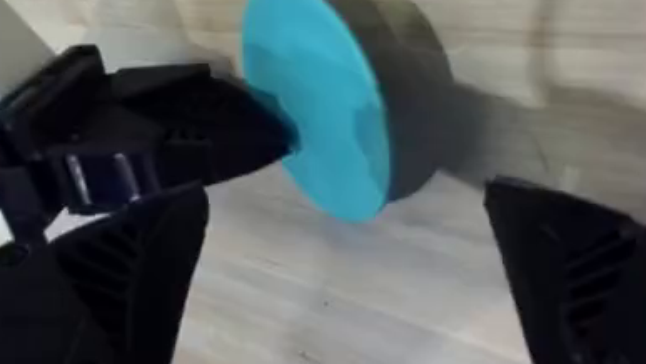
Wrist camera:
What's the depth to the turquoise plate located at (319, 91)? It's about 26.7 cm away.
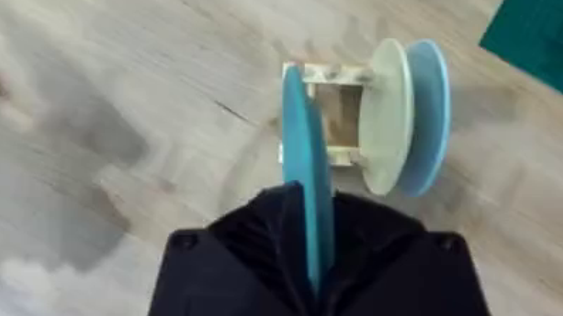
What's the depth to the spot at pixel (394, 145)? It's about 34.8 cm away.
